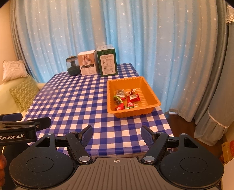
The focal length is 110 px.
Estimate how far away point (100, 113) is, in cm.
50.6
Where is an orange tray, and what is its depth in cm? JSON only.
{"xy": [152, 93], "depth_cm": 47.8}
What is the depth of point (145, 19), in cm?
74.6
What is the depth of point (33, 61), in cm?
121.0
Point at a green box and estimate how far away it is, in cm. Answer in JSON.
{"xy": [107, 62], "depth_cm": 73.7}
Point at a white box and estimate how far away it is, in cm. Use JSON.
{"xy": [87, 64], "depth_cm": 81.2}
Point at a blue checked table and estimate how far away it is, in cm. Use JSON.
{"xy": [73, 96], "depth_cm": 63.8}
